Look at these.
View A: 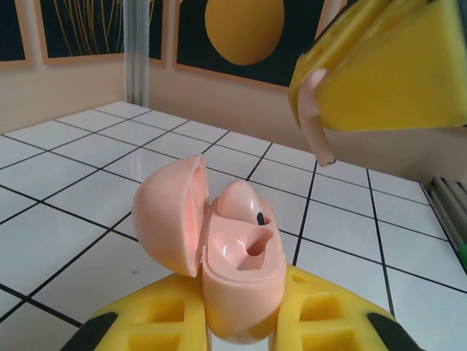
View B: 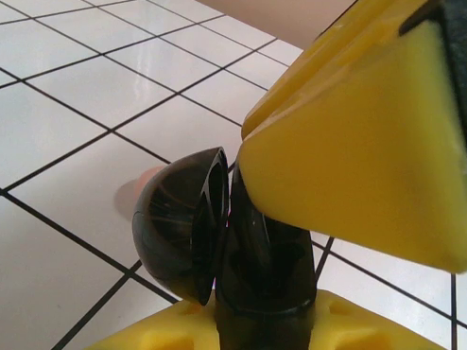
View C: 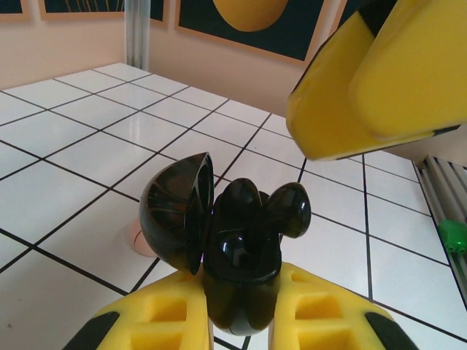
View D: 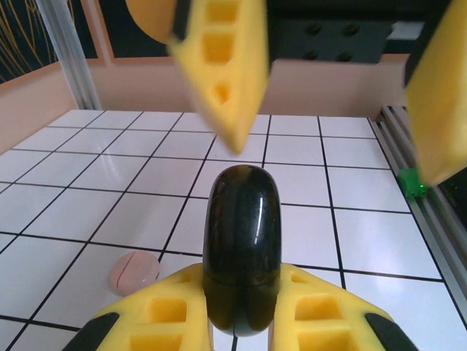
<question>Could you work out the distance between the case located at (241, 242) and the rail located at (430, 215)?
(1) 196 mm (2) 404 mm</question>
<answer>2</answer>
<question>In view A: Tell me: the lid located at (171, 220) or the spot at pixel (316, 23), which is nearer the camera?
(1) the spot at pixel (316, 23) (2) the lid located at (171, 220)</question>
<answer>2</answer>
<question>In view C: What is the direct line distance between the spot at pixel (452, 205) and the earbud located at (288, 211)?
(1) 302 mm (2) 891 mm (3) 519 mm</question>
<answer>3</answer>
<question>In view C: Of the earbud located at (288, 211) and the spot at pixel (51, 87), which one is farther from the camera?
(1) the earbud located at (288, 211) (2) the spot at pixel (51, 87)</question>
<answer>2</answer>
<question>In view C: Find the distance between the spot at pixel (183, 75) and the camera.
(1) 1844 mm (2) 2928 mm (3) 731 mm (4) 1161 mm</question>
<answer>3</answer>
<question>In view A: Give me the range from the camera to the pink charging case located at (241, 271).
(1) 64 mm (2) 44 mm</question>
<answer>1</answer>
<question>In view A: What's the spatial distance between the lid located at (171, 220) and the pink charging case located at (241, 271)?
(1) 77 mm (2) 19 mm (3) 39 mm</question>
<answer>2</answer>
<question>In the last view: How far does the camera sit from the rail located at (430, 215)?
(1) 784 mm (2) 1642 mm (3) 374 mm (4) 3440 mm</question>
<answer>3</answer>
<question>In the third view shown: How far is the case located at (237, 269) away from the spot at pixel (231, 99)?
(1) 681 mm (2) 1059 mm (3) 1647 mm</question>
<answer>1</answer>
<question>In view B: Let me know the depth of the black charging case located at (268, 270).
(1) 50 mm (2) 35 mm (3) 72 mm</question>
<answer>3</answer>
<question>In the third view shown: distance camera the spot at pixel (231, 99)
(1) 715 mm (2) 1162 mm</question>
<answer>1</answer>
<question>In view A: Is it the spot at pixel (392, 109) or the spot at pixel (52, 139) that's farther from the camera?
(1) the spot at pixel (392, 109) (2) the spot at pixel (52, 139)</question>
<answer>2</answer>
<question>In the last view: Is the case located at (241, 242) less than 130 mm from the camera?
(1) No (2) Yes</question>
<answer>2</answer>
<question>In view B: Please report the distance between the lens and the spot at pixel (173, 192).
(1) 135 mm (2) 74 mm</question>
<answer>2</answer>
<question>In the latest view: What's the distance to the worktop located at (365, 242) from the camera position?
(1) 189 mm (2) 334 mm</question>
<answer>2</answer>
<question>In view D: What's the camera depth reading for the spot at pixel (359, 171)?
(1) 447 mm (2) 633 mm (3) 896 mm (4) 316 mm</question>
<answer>1</answer>
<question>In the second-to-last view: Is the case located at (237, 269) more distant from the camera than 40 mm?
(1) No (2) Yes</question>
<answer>2</answer>
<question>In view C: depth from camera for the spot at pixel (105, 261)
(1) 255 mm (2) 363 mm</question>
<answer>1</answer>
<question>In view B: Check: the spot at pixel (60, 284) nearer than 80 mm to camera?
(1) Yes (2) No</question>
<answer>2</answer>
